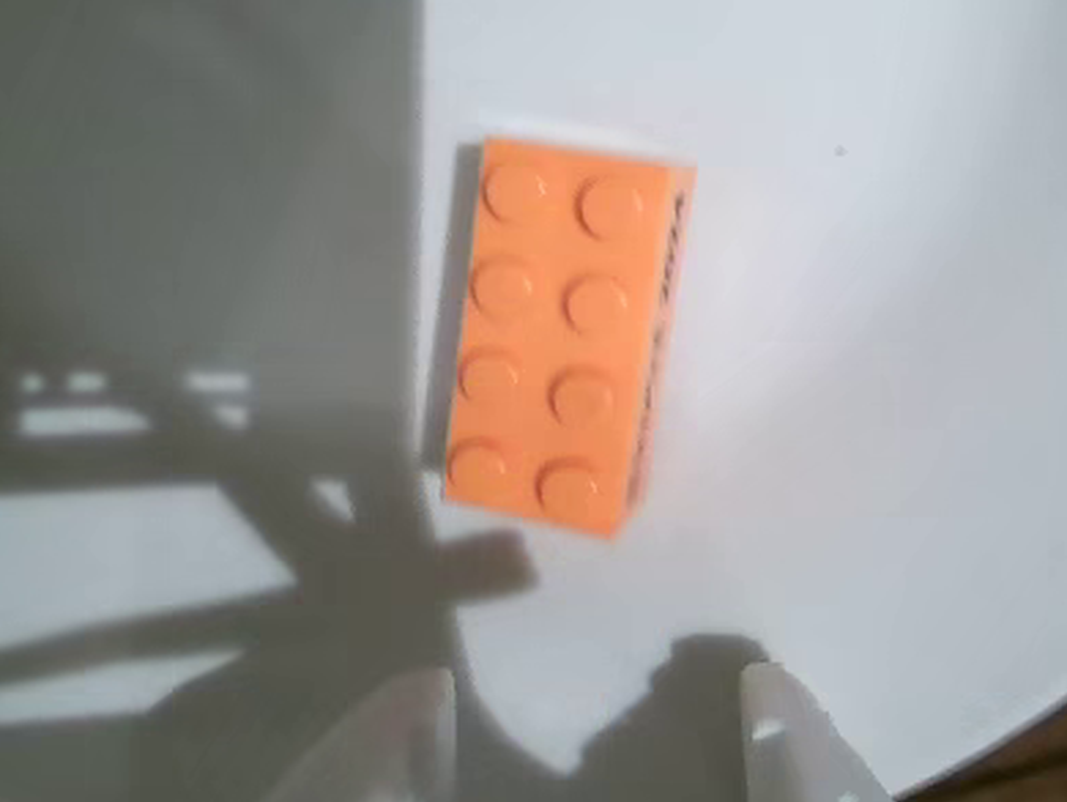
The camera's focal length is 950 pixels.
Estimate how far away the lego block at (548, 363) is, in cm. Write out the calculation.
Real span ~ 3.7 cm
Opposite edges: (523, 517), (583, 150)
Apparent span = sqrt((583 - 523)**2 + (517 - 150)**2) = 372 px
Depth = focal length * real span / apparent span = 950 * 3.7 / 372 = 9.4 cm
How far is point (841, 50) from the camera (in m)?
0.101
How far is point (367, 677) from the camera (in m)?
0.098
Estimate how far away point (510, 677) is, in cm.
9.7
